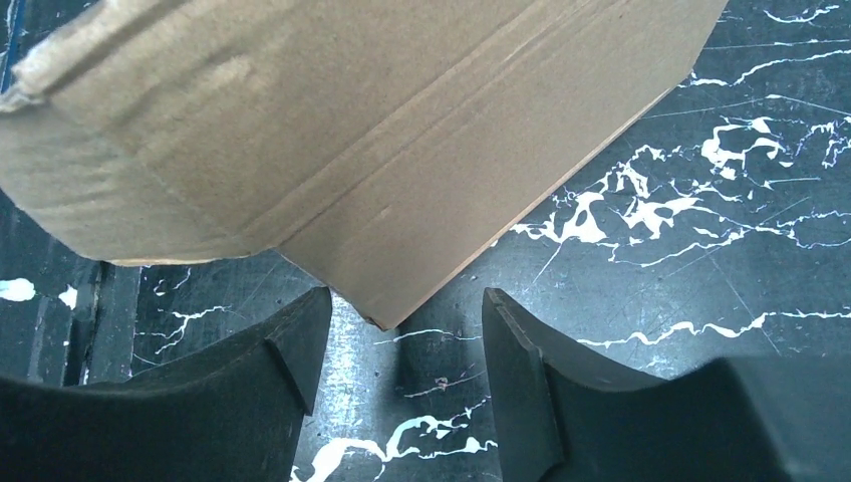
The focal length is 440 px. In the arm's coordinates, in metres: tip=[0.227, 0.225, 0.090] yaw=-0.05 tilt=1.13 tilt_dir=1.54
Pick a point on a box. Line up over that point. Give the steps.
Box: at (401, 131)
Going straight down, the gripper lands at: (414, 315)
Error right in the picture ≈ 0.004 m
Error up in the picture ≈ 0.035 m
Picture right, in the arm's axes = (cos(yaw), sin(yaw)) = (cos(-0.05), sin(-0.05)) = (0.999, -0.050)
Picture up, in the arm's axes = (-sin(yaw), cos(yaw)) = (0.050, 0.999)
Move = error right · picture right + error up · picture up = 0.004 · (0.999, -0.050) + 0.035 · (0.050, 0.999) = (0.006, 0.035) m
New position = tip + move = (0.227, 0.225) + (0.006, 0.035) = (0.233, 0.260) m
Distance to move = √(0.006² + 0.035²) = 0.036 m
Lined up before the move (within 0.02 m)? 0.036 ≥ 0.02, so no
